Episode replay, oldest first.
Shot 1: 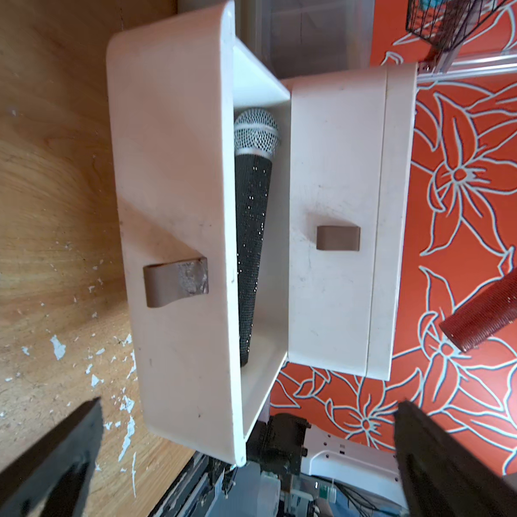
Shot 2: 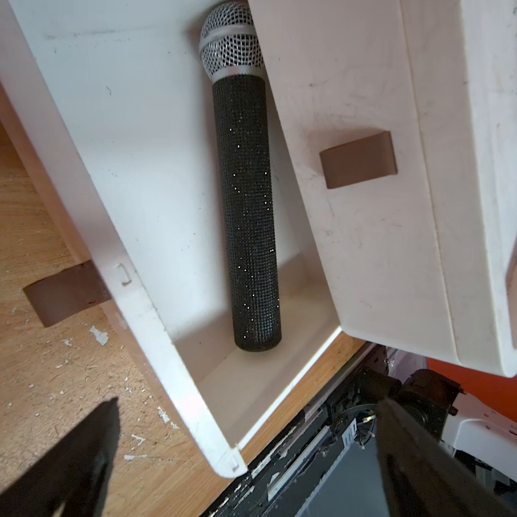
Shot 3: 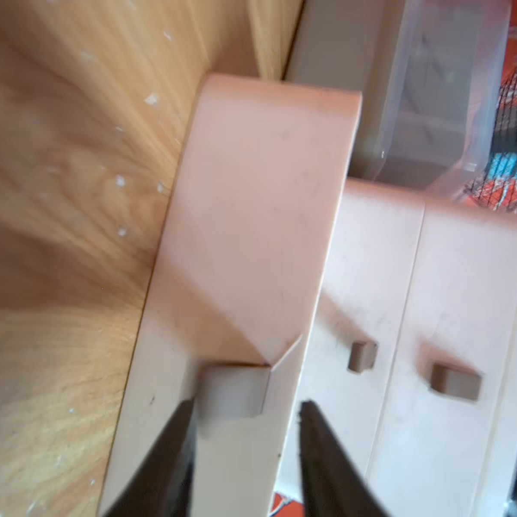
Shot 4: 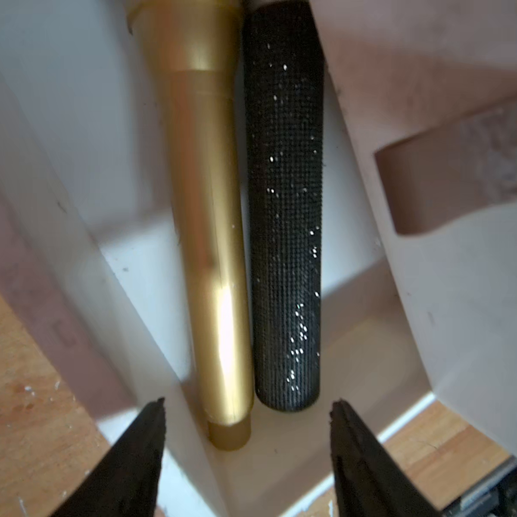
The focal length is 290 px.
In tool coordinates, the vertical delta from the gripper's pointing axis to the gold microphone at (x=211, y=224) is 3.8 cm up.
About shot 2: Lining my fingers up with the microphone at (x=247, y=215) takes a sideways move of 0.3 cm right.
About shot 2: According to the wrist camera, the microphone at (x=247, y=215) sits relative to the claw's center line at 1.4 cm up.
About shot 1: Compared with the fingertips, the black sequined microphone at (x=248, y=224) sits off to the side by 0.5 cm right.
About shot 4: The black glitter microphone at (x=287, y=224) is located 8.4 cm from the end effector's fingertips.
